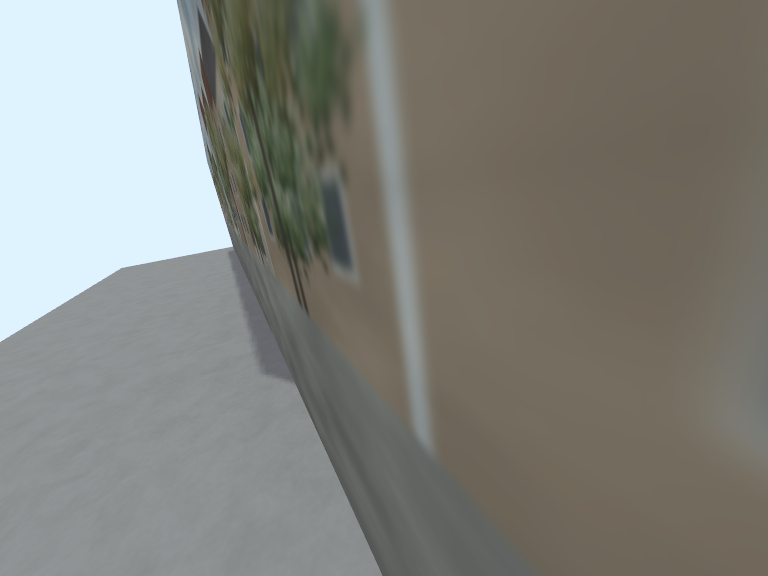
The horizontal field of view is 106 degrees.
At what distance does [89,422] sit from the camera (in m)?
3.315

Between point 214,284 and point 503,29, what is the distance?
9.930 meters

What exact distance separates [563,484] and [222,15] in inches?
73.62

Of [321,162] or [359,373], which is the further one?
[359,373]

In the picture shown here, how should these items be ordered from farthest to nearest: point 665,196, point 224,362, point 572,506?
1. point 224,362
2. point 572,506
3. point 665,196

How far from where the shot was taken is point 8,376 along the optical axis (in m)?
4.704

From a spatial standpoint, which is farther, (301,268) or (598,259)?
(301,268)

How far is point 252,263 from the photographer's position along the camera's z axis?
4.226 metres

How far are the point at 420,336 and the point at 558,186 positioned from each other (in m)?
0.322

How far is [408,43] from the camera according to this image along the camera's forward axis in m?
0.338

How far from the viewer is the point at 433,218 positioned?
385 millimetres

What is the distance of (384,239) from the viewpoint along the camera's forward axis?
1.704ft

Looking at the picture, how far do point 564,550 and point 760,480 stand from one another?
0.249 meters

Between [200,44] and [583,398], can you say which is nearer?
[583,398]

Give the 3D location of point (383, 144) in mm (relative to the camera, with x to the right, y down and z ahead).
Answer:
(-1, -217, 440)

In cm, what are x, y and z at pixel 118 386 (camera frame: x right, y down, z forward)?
(-361.6, 134.2, 396.7)

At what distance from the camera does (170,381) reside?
3912 mm

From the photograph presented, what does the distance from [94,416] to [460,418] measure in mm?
4763

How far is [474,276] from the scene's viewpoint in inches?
13.69

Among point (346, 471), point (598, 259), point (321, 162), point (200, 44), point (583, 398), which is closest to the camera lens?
point (598, 259)

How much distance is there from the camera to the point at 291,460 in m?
2.472

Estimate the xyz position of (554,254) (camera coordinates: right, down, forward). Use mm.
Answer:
(149, -29, 255)

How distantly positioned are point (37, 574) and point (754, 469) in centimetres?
350.0
